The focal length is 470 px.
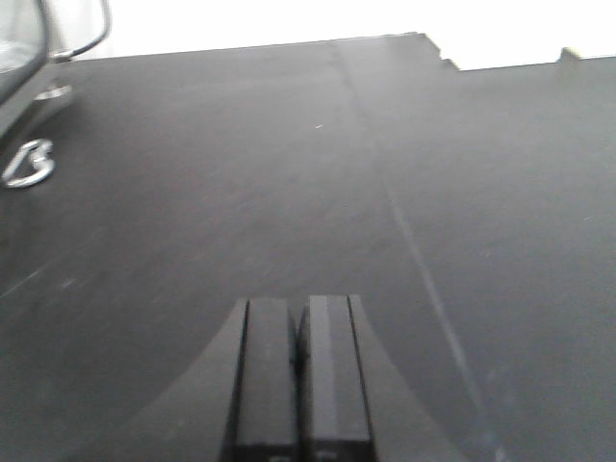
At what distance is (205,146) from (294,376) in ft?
1.458

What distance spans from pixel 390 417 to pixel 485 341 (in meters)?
0.229

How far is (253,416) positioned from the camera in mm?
79

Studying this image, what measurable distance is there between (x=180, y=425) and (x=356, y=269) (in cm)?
27.1

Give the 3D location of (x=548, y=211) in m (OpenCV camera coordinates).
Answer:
(0.196, 0.002, 0.373)

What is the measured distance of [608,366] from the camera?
0.853 ft

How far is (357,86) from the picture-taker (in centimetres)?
62.0

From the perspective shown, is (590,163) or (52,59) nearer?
(590,163)

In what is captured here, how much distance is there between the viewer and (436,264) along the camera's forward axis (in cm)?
33.3

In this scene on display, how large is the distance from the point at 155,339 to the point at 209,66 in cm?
52.2

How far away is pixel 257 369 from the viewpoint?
89 mm

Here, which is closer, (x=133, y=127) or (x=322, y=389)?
(x=322, y=389)

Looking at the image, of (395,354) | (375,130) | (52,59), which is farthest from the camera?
(52,59)

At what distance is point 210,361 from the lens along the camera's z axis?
8.9 cm

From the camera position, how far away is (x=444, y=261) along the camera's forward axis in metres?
0.336

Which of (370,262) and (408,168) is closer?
(370,262)

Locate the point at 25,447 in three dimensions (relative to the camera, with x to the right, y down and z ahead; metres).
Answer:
(-0.140, 0.123, 0.244)

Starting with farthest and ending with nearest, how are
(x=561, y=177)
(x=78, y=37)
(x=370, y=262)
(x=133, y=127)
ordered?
(x=78, y=37)
(x=133, y=127)
(x=561, y=177)
(x=370, y=262)

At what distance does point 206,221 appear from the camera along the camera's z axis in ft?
1.300

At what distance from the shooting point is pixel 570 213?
369 millimetres

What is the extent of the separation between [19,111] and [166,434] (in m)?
0.571

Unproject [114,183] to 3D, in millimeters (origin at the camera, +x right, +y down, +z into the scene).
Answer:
(-177, -24, 459)

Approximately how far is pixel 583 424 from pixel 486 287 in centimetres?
9.7
